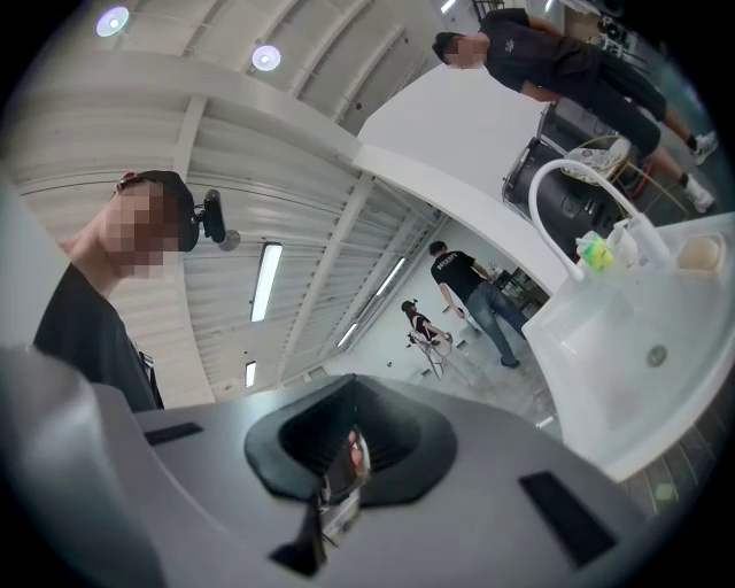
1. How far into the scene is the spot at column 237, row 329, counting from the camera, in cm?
239.5
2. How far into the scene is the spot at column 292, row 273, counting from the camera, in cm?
245.7
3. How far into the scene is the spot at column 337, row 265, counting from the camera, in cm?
307.1
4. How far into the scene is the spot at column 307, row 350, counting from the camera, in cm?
493.7
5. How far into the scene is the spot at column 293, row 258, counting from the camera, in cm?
227.4
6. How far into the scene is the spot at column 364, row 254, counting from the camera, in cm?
341.0
